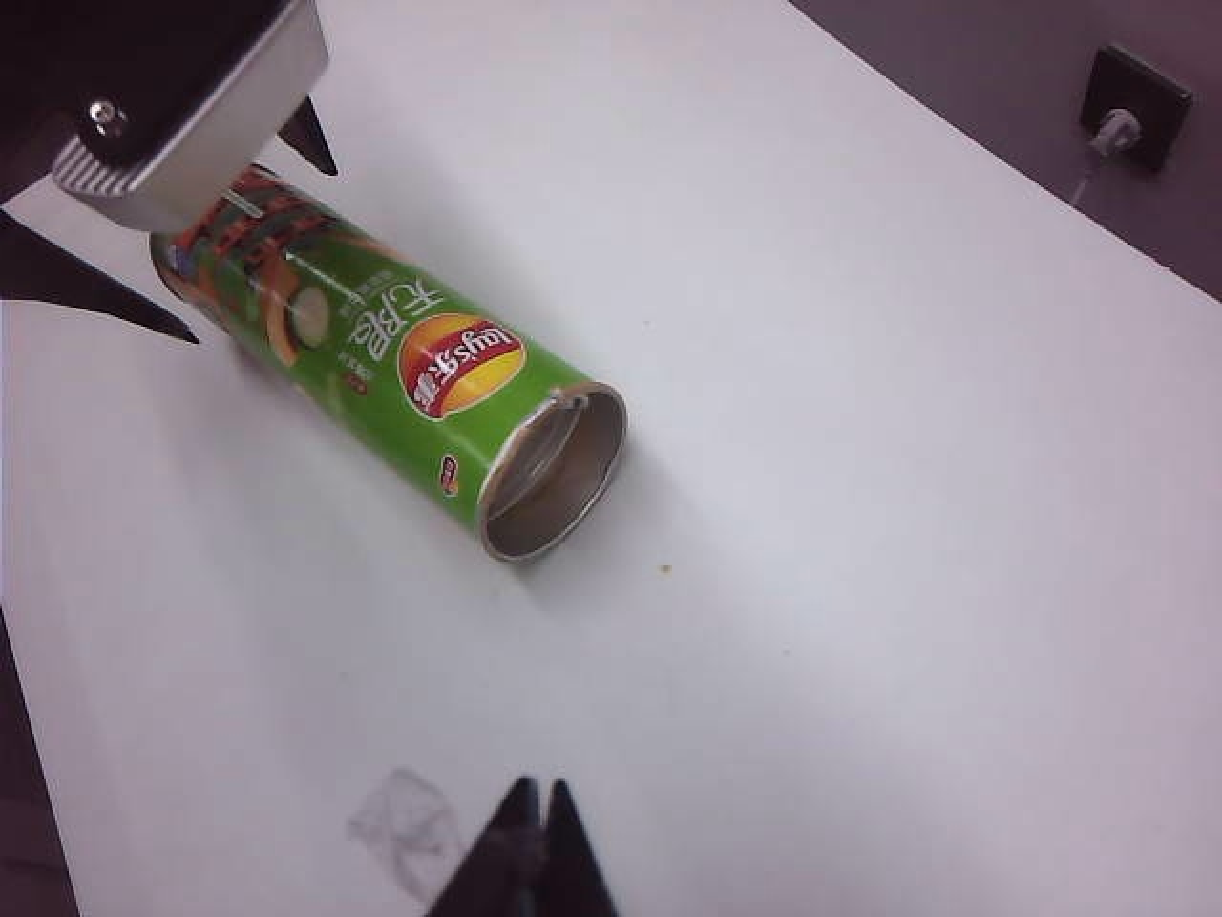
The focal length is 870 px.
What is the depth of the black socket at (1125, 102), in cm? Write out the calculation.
Real span: about 8.8 cm
Edges: (1089, 81), (1176, 133)
Span in pixels = sqrt((1176 - 1089)^2 + (133 - 81)^2) = 101 px
Distance = focal length * real span / span in pixels = 870 * 8.8 / 101 = 75.8 cm
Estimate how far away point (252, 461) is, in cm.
37.7
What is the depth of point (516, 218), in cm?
41.1
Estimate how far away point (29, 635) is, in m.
0.361
